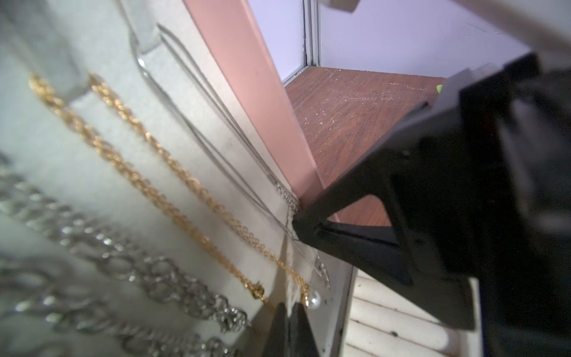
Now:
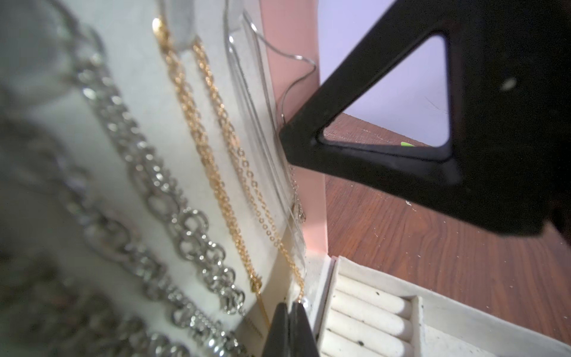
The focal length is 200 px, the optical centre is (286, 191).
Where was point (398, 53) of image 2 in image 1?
moved
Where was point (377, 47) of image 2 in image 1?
moved
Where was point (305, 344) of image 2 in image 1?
on the gripper
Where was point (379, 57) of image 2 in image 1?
moved
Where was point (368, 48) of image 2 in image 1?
moved
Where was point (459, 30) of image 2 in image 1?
moved
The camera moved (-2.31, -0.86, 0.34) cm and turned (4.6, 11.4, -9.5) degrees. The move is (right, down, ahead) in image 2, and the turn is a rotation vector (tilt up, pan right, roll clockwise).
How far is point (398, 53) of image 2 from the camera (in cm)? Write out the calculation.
Match in image 1: it moved, so can't triangulate
Depth by eye: about 5.9 cm
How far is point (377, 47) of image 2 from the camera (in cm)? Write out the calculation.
Match in image 1: it moved, so can't triangulate
Depth by eye: about 6.0 cm
